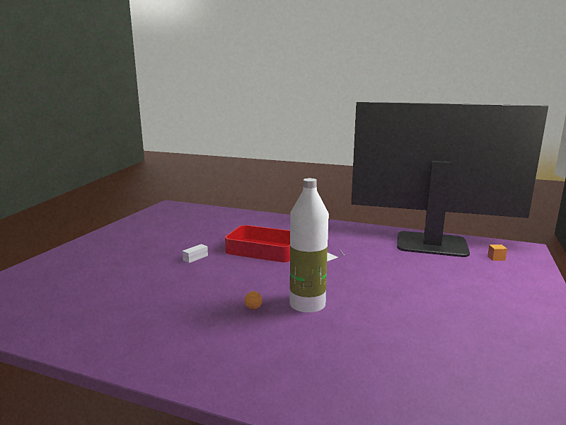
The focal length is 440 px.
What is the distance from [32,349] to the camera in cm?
90.0

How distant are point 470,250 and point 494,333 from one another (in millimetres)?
492

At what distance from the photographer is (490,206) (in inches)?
53.66

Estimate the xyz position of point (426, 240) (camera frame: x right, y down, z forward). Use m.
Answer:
(0.463, 0.090, 1.421)

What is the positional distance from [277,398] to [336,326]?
263 millimetres

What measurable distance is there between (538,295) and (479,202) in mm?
351

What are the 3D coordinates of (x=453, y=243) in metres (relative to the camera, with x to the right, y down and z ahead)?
(0.556, 0.101, 1.436)

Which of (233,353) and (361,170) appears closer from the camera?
(233,353)

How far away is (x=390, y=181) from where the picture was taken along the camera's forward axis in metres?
1.42

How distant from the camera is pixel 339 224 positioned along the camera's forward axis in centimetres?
164.7

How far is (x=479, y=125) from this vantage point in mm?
1305

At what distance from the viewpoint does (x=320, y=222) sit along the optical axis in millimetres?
978

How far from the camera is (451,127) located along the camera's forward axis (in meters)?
1.33

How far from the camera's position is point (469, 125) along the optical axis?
1.31m

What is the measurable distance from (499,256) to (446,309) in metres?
0.39

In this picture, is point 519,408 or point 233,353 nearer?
point 519,408

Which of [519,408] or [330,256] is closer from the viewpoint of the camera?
[519,408]

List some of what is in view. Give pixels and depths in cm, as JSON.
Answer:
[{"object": "monitor", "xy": [446, 163], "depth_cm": 133.6}, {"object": "bottle", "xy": [308, 250], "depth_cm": 99.2}, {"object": "block", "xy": [497, 252], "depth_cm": 131.9}]
